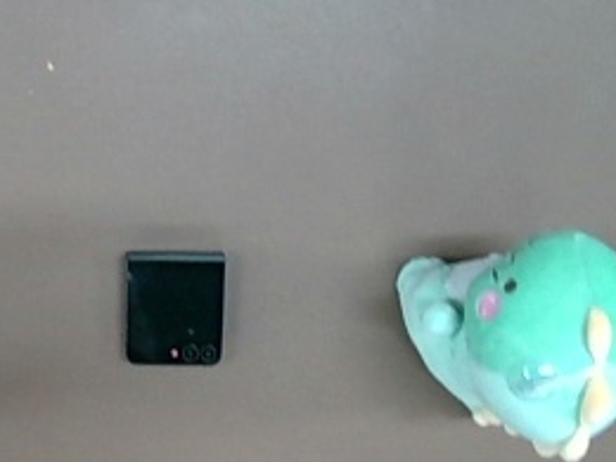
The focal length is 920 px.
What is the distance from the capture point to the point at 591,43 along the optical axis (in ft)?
2.28

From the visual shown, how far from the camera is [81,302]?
660mm

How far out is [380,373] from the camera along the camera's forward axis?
2.323 ft

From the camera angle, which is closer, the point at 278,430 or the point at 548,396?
the point at 548,396

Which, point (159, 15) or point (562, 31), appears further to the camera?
point (562, 31)

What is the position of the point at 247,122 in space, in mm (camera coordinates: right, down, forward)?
(-44, -76, 660)

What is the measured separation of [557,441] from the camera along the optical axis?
0.56 m

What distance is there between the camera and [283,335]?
2.265 feet

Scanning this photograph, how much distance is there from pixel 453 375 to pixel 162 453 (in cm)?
22.4

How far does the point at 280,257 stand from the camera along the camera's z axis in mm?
681

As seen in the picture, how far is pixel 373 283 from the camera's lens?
695 millimetres

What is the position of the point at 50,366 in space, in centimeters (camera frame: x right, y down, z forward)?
(-19.2, 10.1, 66.3)

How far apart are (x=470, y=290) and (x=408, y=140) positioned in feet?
0.46

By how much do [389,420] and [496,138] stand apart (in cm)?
22.2

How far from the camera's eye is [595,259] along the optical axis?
1.791 ft

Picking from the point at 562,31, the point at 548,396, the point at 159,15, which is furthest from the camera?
the point at 562,31

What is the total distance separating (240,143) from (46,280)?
0.566 feet

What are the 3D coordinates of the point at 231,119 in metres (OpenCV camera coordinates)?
(-0.056, -0.078, 0.659)

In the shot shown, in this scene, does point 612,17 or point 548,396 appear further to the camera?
point 612,17

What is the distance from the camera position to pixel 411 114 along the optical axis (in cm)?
68.0

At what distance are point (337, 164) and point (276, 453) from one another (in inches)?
8.83

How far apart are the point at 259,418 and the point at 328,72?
259 millimetres

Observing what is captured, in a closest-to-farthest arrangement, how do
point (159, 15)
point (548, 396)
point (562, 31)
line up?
point (548, 396)
point (159, 15)
point (562, 31)
